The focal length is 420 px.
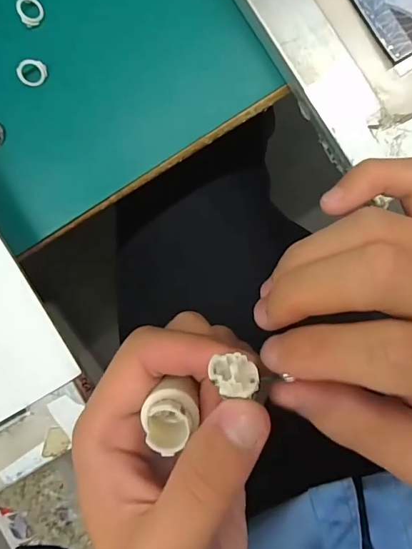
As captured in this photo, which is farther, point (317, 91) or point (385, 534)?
point (385, 534)

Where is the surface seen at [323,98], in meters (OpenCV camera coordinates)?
(0.061, -0.092, 0.210)

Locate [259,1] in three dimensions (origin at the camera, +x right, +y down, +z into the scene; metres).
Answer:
(0.028, -0.143, 0.205)

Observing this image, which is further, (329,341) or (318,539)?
(318,539)

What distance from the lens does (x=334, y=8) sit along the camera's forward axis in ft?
0.732

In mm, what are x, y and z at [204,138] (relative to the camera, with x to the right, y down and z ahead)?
(-1, -80, 238)

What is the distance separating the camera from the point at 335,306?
5.04 inches

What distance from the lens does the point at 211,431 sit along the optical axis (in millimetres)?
138

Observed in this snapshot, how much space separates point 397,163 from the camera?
0.484 ft

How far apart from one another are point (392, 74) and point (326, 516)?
0.259 metres

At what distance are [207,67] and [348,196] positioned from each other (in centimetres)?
15.3

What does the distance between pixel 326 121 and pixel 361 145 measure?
0.072 feet

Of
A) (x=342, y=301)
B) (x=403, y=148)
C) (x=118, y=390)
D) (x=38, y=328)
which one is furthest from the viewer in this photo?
(x=38, y=328)

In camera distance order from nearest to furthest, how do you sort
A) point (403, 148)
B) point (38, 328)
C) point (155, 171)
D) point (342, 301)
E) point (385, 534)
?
point (342, 301)
point (403, 148)
point (155, 171)
point (385, 534)
point (38, 328)

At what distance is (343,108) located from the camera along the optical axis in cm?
20.9

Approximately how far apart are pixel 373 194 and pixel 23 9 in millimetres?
219

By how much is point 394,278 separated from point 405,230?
0.027 meters

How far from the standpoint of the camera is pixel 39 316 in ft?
2.306

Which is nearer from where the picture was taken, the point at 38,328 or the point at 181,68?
the point at 181,68

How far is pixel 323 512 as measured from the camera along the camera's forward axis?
0.266 m

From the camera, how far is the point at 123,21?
0.805 feet

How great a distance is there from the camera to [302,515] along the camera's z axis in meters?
0.270
